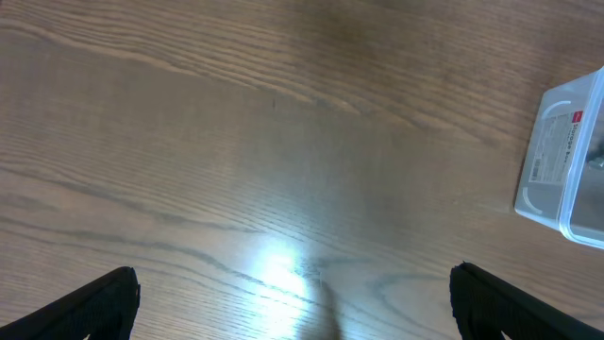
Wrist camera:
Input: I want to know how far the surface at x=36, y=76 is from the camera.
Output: The depth is 0.41 metres.
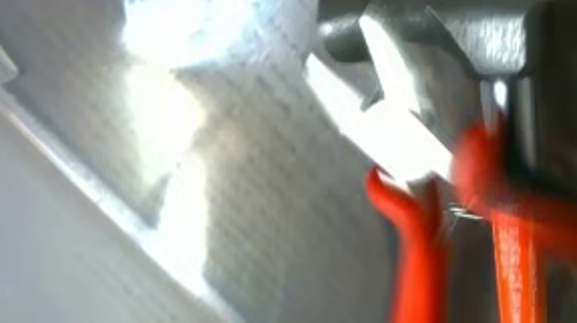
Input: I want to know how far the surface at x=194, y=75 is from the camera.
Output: The depth is 0.15 metres.
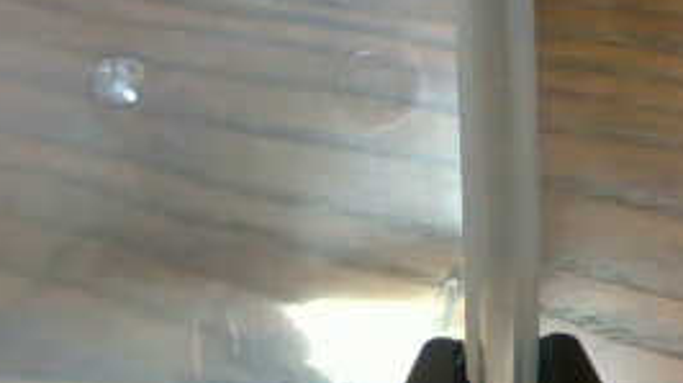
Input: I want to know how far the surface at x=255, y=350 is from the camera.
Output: The depth is 0.21 metres.
